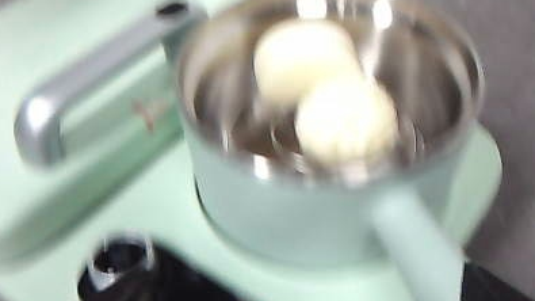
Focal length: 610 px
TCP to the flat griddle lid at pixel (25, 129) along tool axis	18.8 cm.
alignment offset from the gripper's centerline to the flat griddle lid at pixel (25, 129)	Left by 14.2 cm, down by 3.6 cm.
